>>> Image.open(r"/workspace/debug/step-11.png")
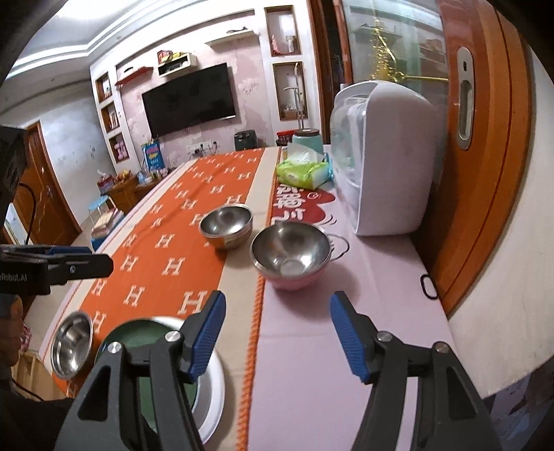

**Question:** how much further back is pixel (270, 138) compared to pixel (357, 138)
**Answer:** 1821 mm.

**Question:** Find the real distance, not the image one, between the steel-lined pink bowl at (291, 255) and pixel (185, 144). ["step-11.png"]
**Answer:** 2449 mm.

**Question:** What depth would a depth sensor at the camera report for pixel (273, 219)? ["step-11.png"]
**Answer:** 503 mm.

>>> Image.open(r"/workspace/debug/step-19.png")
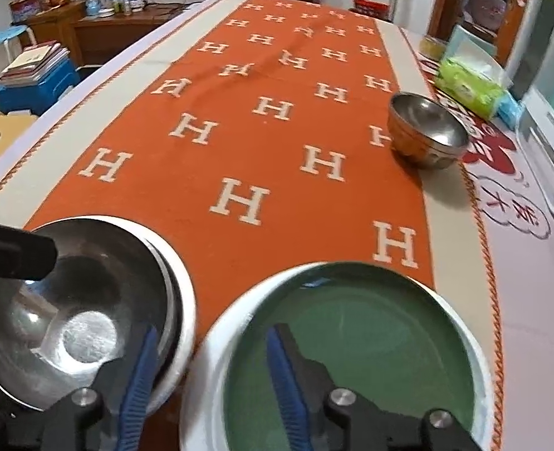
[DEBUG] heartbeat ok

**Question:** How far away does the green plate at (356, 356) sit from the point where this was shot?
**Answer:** 205 mm.

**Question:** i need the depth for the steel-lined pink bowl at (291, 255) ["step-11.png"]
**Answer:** 349 mm.

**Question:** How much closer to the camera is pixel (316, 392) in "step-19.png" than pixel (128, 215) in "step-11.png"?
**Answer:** 566 mm.

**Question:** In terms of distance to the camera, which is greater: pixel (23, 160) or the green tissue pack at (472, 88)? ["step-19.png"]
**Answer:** The green tissue pack at (472, 88).

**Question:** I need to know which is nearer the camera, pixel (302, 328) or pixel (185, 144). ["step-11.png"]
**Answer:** Pixel (302, 328).

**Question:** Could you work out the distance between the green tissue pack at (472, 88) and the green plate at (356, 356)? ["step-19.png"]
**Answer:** 570 mm.

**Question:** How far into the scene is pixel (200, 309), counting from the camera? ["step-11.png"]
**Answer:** 324 mm.

